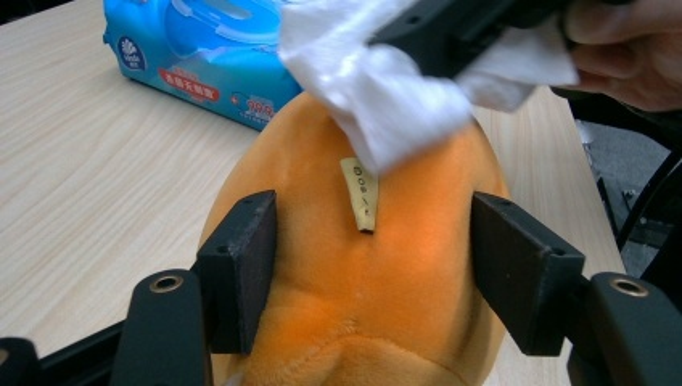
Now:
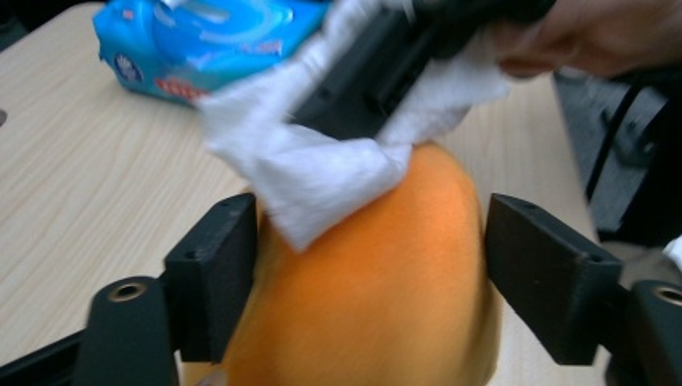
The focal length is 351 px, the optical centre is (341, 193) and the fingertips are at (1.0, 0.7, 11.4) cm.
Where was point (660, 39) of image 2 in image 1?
out of view
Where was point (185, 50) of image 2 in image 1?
[198, 40]
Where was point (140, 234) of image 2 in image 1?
[107, 232]
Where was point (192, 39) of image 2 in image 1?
[206, 30]
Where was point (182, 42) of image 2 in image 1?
[195, 32]
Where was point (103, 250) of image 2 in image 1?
[57, 245]
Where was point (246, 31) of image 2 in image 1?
[265, 31]
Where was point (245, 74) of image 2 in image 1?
[258, 73]
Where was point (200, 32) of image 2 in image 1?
[216, 25]
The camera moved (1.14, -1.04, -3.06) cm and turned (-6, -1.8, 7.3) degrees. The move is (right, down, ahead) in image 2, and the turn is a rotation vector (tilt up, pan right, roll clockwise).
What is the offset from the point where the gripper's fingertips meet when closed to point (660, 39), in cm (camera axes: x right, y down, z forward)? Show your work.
In image 1: out of view, so can't triangulate
Estimated depth ≈ 14.0 cm
Right of the camera ≈ 12.9 cm
Down from the camera ≈ -6.2 cm
Offset = (right, down, depth) - fingertips = (12.9, -6.2, 14.0) - (1.0, 0.7, 11.4) = (11.9, -6.9, 2.6) cm
Would the fingertips close on that exact spot? no
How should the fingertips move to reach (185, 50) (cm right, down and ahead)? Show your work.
In image 1: (198, 40)
Lens distortion: small
Corrected for the turn = (198, 40) rotated by (6, 1.8, -7.3) degrees = (183, 16)
Shift in y = 16 - 50 = -34 px
Pixels from centre = 16 - 193 = -177 px
Depth = (focal length * move down - pixels from centre * move ahead) / shift = (351 * (-1.04) - (-177) * (-3.06)) / (-34) = (-365.04 - 541.62) / (-34) = -906.66 / (-34) = 26.7 cm
Right of the camera = (x - centre x) * depth / focal length = (185 - 341) * 26.7 / 351 = -11.9 cm
Down from the camera = (y - centre y) * depth / focal length = (50 - 193) * 26.7 / 351 = -10.9 cm
Offset = (right, down, depth) - fingertips = (-11.9, -10.9, 26.7) - (1.0, 0.7, 11.4) = (-12.9, -11.6, 15.3) cm
Would the fingertips close on that exact spot? no
